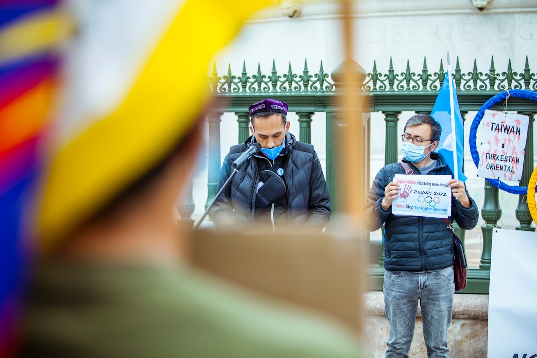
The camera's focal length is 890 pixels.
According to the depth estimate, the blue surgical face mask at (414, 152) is 4.19 m from the camera.
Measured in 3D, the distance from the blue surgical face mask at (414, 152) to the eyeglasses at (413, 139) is 0.06 m.
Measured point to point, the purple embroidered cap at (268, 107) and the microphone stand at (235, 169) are 0.35 m apart.
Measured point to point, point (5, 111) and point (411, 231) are 2.60 m apart.
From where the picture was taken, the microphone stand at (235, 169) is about 4.00 m away.
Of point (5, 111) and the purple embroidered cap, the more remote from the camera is the purple embroidered cap.
